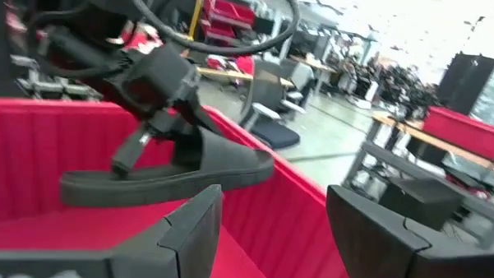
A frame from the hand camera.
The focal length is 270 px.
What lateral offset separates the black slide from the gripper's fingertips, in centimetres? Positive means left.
5.0

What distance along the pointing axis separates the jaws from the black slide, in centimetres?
17.6

